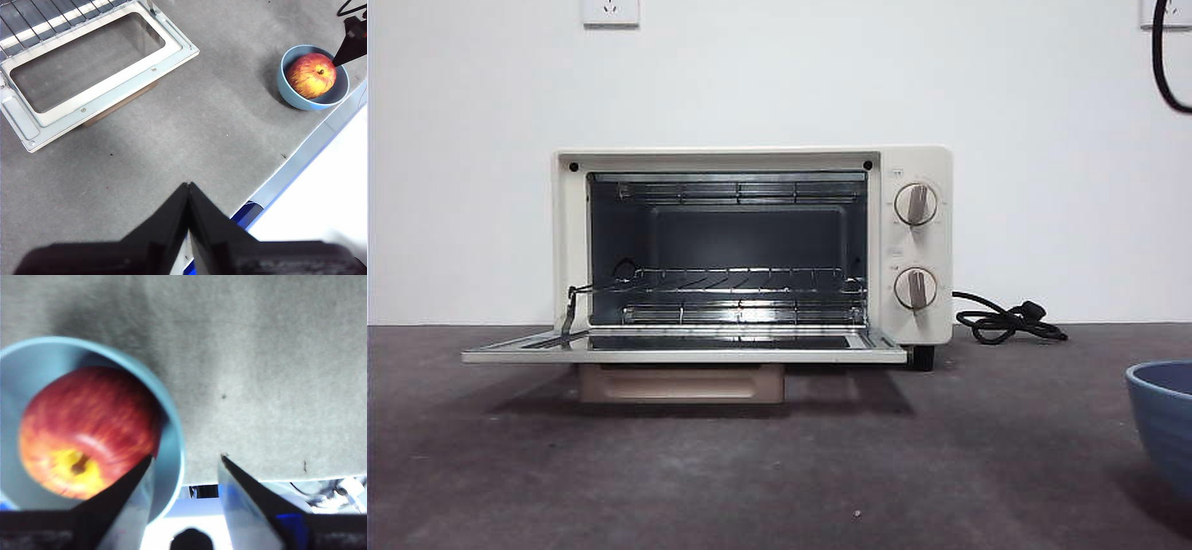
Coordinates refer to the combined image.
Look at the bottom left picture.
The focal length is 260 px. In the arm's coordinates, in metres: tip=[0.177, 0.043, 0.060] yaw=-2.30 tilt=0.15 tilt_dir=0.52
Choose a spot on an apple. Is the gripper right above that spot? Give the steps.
Apple: at (86, 436)
Spot straight below the gripper: (187, 461)
Gap right in the image ≈ -0.044 m
Gap up in the image ≈ 0.019 m
Image right, in the arm's axes = (cos(yaw), sin(yaw)) = (cos(-2.30), sin(-2.30)) = (-0.666, -0.746)
Image up, in the arm's axes = (-sin(yaw), cos(yaw)) = (0.746, -0.666)
Move = gap right * image right + gap up * image up = -0.044 * (-0.666, -0.746) + 0.019 * (0.746, -0.666) = (0.043, 0.020) m
Goal = tip + move = (0.177, 0.043) + (0.043, 0.020) = (0.220, 0.063) m
Distance to move = sqrt(0.043^2 + 0.020^2) = 0.047 m
Lined up (within 0.02 m)? 0.047 >= 0.02, so no
